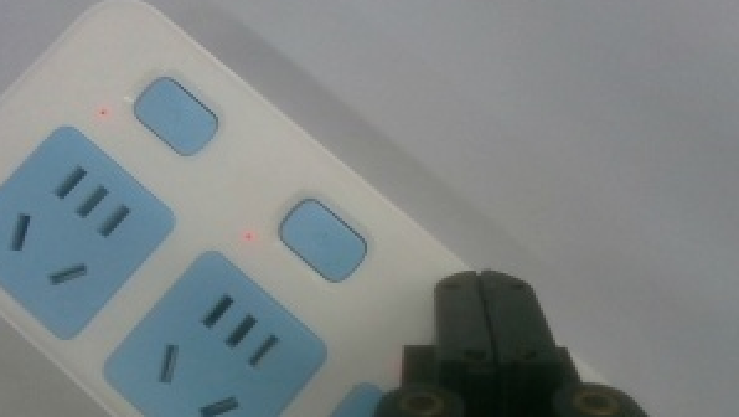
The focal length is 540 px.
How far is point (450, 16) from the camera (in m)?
0.150
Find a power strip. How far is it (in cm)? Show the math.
Pixel: (167, 237)
Endpoints: (78, 383), (296, 129)
Size in pixels = √((296 - 78)² + (383 - 129)²) = 335 px
Real size ≈ 6.9 cm
Depth = focal length × real size / size in pixels = 540 × 6.9 / 335 = 11.1 cm
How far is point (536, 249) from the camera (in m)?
0.144
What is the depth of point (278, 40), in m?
0.148
